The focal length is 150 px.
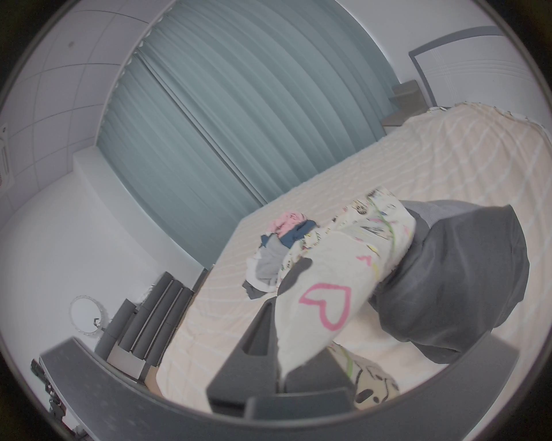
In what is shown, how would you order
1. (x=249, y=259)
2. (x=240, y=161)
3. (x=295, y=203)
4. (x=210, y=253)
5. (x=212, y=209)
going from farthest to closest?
(x=210, y=253)
(x=212, y=209)
(x=240, y=161)
(x=295, y=203)
(x=249, y=259)

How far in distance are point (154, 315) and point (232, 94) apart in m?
2.56

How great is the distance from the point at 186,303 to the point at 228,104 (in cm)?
247.4

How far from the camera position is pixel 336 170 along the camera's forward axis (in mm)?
897

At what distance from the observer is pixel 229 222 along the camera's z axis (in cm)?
175.3

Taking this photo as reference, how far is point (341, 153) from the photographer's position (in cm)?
117.6

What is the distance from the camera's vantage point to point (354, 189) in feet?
2.01

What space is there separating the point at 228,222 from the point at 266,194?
25.03 inches

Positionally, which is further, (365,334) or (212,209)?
(212,209)

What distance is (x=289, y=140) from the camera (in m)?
1.18

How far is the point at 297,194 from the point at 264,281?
27.28 inches

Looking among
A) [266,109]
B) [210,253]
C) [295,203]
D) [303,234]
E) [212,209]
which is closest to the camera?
[303,234]

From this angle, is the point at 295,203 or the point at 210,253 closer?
the point at 295,203

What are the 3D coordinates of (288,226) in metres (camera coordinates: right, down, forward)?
(0.047, 0.019, 0.539)

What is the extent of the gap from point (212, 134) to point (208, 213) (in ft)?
2.99

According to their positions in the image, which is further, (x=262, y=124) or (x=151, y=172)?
(x=151, y=172)

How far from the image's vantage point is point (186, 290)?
1881 millimetres

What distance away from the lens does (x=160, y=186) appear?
5.138 feet

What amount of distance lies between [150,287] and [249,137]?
2230 mm

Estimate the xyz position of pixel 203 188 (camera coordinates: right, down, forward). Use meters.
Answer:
(-0.802, -0.358, 1.536)

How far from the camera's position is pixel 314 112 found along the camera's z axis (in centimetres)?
102.5

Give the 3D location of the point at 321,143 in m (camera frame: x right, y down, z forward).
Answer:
(0.390, -0.655, 1.157)

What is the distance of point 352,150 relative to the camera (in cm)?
114.5
